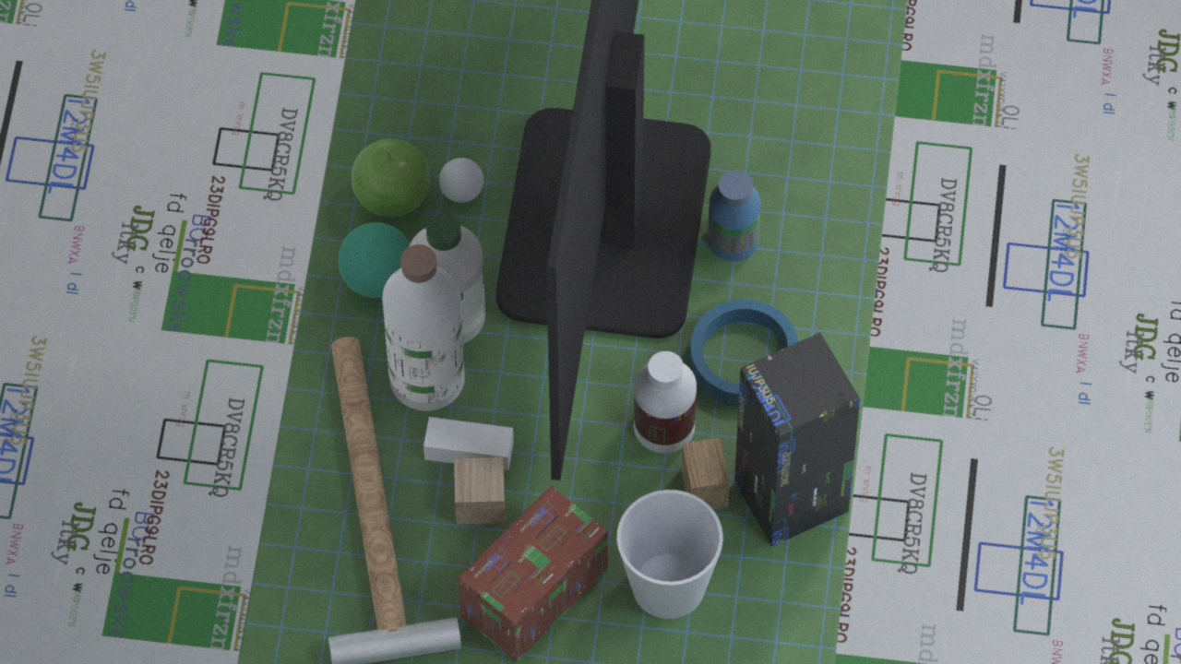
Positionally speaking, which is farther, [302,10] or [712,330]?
[302,10]

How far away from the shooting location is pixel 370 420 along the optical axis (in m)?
4.054

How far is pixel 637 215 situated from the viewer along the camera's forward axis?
4.130 metres

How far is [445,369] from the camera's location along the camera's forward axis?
402.5 centimetres

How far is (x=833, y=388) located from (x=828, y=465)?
3.96 inches

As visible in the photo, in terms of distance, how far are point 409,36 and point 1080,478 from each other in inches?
43.54

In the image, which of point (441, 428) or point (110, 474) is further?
point (110, 474)

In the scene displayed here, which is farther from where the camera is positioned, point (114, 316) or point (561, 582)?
point (114, 316)

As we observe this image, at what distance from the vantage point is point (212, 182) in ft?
17.047

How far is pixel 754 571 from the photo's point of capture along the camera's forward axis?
13.139 ft

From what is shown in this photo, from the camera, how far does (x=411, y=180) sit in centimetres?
412.9

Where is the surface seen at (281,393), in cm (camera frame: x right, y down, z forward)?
(-33.5, 6.7, 506.8)

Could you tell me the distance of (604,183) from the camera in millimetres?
4057

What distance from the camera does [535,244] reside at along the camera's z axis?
414.9 cm

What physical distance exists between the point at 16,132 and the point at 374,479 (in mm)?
1337

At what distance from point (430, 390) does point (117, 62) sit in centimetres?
133.4

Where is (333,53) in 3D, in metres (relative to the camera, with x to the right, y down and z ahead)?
(-0.291, -0.316, 5.277)
